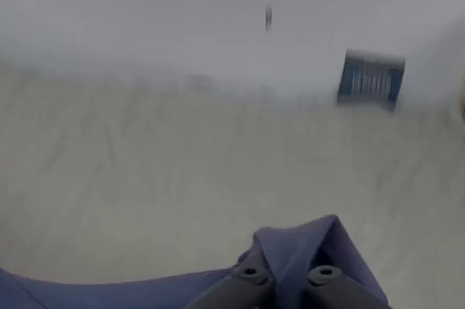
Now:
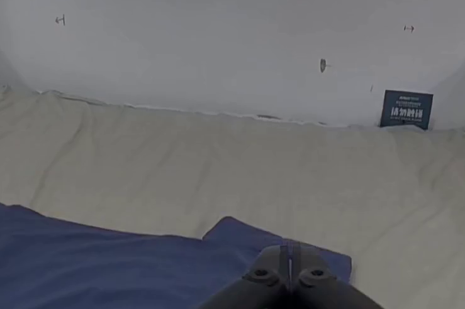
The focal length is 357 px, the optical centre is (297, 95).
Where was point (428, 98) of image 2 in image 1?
[398, 68]
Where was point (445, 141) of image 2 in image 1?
[415, 130]
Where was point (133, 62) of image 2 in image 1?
[44, 14]
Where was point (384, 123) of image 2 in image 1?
[342, 97]
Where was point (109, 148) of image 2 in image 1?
out of view
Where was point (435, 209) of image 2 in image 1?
[388, 254]
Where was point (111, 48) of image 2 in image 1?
out of view
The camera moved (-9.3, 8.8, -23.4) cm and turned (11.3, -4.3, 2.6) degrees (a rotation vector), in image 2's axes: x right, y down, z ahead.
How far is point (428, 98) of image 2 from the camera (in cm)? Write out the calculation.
Match in image 1: (398, 68)
Lens distortion: too large to triangulate
Depth by eye ≈ 118.5 cm
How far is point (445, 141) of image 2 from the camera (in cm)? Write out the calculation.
Match in image 1: (415, 130)
Lens distortion: too large to triangulate
Depth by eye ≈ 102.2 cm
